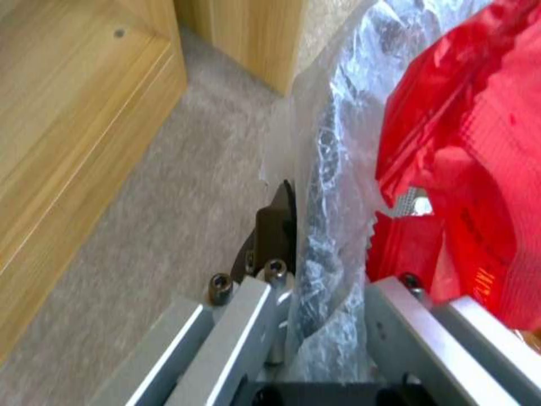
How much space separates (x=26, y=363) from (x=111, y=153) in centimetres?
23.0

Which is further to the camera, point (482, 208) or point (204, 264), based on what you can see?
point (204, 264)

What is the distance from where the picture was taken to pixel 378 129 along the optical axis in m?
0.111

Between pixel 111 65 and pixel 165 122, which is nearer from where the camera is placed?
pixel 111 65

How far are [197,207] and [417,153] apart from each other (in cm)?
37.7

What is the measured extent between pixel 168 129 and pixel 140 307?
0.223 meters

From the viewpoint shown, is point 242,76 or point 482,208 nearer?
point 482,208

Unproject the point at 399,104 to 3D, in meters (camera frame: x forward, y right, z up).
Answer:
(0.107, 0.051, 0.030)

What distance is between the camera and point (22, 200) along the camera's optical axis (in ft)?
1.057

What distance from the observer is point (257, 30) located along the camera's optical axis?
0.449 metres

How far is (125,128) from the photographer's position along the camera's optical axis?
0.393 metres

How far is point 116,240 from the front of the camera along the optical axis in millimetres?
409

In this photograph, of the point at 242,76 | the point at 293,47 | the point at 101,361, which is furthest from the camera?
the point at 242,76

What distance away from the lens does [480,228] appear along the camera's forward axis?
98mm

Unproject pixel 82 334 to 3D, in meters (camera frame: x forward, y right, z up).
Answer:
(0.368, -0.252, -0.130)

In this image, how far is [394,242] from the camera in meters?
0.110

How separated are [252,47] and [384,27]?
40.5 cm

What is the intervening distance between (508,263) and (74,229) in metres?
0.448

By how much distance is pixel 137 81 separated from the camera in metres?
0.386

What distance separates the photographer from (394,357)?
0.269ft

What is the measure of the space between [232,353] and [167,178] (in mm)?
412

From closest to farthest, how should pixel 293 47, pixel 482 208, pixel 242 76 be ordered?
pixel 482 208 < pixel 293 47 < pixel 242 76

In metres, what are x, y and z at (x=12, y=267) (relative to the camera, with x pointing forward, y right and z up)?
(0.309, -0.291, -0.052)
